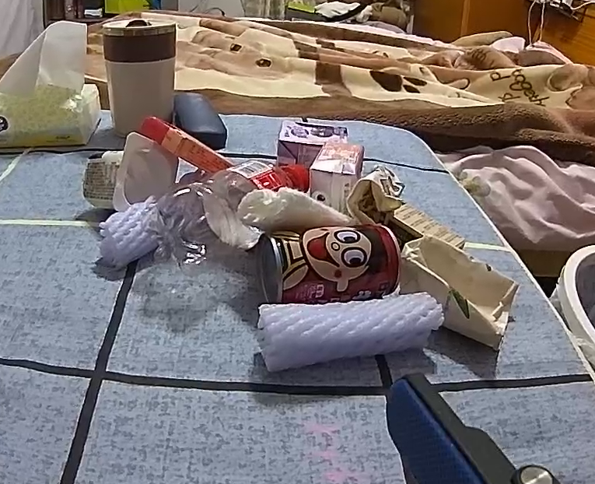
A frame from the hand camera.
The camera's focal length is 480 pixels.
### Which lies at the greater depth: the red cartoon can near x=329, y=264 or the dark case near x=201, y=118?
The dark case.

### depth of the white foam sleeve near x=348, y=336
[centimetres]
25 cm.

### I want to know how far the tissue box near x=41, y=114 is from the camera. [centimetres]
46 cm.

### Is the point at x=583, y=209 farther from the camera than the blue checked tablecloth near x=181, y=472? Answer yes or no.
Yes.

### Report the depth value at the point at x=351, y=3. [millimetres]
2427 mm.

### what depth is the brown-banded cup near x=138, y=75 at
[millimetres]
478 mm.

